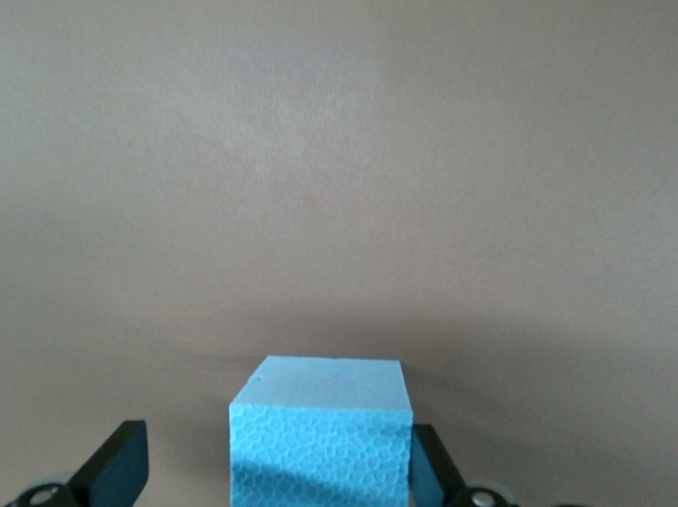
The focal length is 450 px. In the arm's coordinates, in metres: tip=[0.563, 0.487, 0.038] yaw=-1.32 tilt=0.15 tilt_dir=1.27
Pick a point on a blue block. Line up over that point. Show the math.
Blue block: pixel (321, 453)
Going straight down, the gripper lands at: (283, 432)
Offset right in the image: about 0.016 m
Offset up in the image: about 0.002 m
Image right, in the arm's axes = (cos(yaw), sin(yaw)) = (cos(-1.32), sin(-1.32)) = (0.248, -0.969)
Image up, in the arm's axes = (-sin(yaw), cos(yaw)) = (0.969, 0.248)
Move = offset right * image right + offset up * image up = 0.016 * (0.248, -0.969) + 0.002 * (0.969, 0.248) = (0.006, -0.015) m
Goal = tip + move = (0.563, 0.487) + (0.006, -0.015) = (0.569, 0.472) m
Distance to move = sqrt(0.006^2 + (-0.015)^2) = 0.016 m
Already lined up (within 0.02 m)? 0.016 < 0.02, so yes
